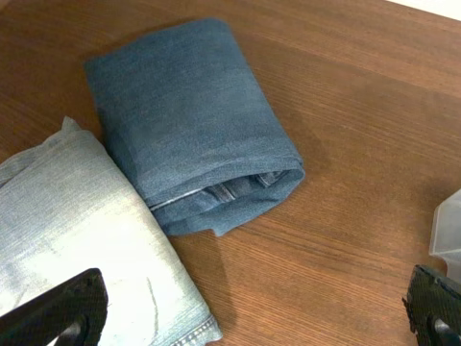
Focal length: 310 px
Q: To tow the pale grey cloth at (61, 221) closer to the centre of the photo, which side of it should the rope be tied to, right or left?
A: right
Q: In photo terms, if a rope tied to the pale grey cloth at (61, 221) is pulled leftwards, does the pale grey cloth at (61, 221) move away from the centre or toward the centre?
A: away from the centre
